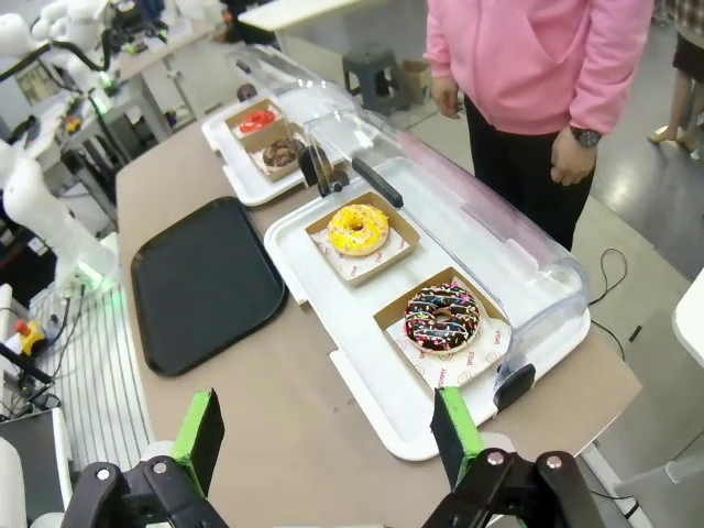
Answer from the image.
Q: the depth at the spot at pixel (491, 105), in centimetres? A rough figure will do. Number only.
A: 74
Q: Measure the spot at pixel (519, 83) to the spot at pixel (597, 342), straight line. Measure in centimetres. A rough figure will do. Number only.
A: 48
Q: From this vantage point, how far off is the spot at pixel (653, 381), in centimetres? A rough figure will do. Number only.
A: 112
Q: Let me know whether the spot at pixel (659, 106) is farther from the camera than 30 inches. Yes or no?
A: Yes
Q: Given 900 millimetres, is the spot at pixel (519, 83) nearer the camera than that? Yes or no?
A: Yes
